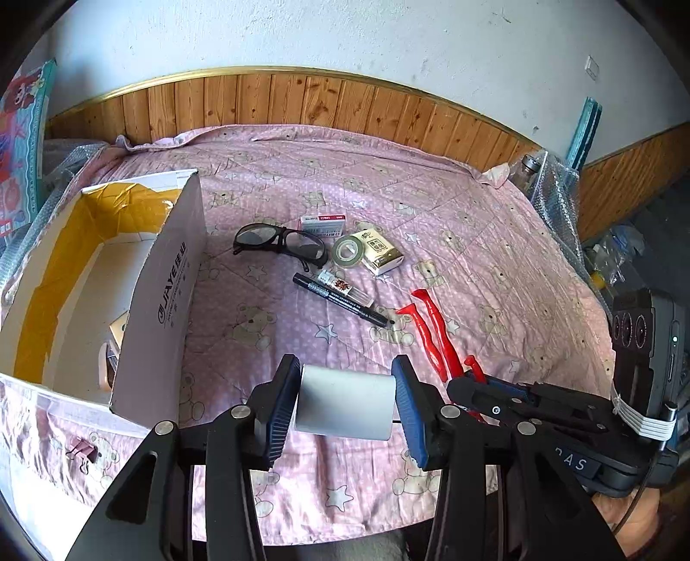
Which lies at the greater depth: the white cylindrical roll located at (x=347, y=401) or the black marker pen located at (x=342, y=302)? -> The black marker pen
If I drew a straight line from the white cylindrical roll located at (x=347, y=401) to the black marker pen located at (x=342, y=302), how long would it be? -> About 23.8 centimetres
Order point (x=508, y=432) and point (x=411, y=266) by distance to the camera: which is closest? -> Point (x=508, y=432)
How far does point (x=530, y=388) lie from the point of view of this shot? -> About 15.1 centimetres
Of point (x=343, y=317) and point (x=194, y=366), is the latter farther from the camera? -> No
